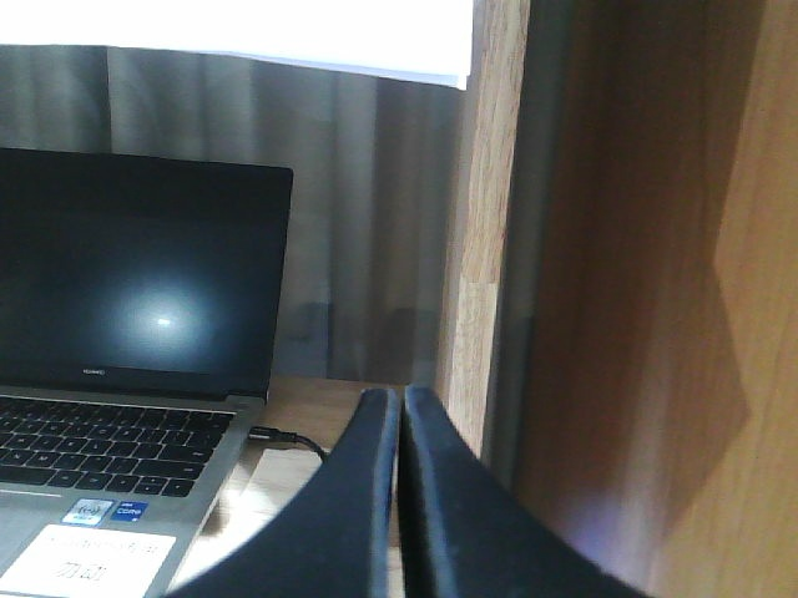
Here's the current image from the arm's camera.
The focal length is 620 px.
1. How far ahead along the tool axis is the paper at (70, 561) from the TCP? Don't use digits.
one hundred sixty-seven millimetres
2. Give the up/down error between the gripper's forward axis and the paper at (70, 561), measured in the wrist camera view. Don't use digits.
two hundred millimetres down
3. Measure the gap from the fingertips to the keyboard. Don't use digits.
four hundred twenty-six millimetres
